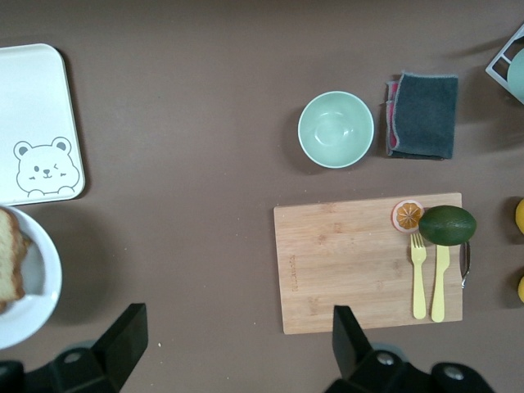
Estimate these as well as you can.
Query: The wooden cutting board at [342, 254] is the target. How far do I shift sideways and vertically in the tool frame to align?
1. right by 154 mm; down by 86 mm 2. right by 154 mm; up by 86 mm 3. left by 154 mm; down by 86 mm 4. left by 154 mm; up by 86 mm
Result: 1. right by 154 mm; down by 86 mm
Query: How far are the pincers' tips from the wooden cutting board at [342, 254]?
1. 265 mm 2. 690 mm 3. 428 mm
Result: 3. 428 mm
